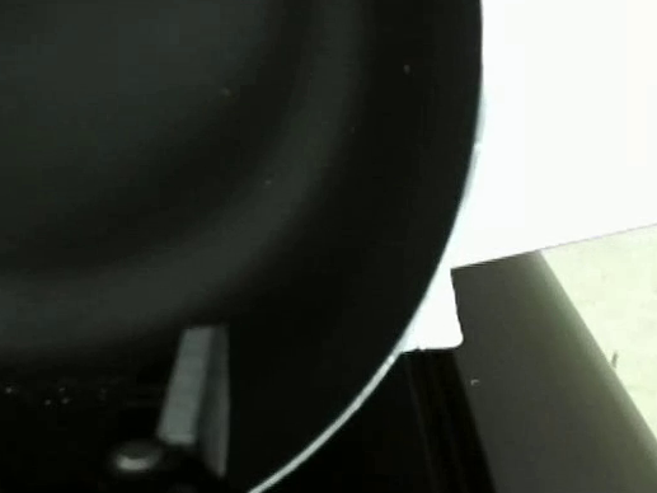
The camera is separated from the point at (596,253) by 1.318 m.
The camera is separated from the point at (115,69) by 0.259 m.
The camera is separated from the point at (220,339) by 0.150 m.
The camera is separated from the point at (638,256) by 1.323 m.
The camera is separated from the point at (541,92) by 0.287 m.
The camera is separated from the point at (623,76) by 0.285 m.
In the real scene, the point at (623,76) and the point at (541,92) are separated by 0.024 m, point to point.
